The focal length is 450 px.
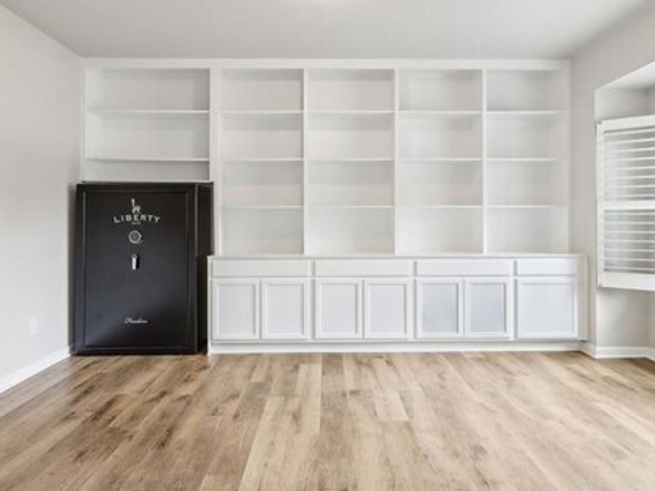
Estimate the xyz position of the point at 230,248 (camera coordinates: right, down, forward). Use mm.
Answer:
(-992, 20, 4560)

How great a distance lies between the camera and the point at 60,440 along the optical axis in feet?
8.40

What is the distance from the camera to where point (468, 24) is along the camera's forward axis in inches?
132

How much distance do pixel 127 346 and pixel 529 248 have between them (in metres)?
3.99

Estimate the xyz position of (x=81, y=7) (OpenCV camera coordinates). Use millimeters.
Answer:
(-1765, -1718, 3099)

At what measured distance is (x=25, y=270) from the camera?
137 inches

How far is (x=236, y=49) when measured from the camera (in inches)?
155

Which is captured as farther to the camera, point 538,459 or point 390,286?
point 390,286

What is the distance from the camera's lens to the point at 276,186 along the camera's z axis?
4.54 metres

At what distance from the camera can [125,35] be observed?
361 cm

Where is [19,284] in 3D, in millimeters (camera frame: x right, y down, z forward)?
(-2327, 284, 3421)

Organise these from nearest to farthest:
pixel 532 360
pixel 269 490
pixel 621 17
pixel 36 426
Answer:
pixel 269 490, pixel 36 426, pixel 621 17, pixel 532 360

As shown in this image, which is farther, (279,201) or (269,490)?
(279,201)

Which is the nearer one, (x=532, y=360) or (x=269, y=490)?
(x=269, y=490)

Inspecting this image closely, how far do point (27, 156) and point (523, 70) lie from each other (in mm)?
4538

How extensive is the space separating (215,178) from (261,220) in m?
0.62

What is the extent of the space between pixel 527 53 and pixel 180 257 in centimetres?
374

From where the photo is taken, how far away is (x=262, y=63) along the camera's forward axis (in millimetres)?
4180

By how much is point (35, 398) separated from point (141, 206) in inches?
66.6

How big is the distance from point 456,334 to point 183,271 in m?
2.55

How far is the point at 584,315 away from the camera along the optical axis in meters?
4.10

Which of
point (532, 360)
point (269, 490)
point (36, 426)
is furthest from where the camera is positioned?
point (532, 360)

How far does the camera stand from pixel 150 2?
3007mm
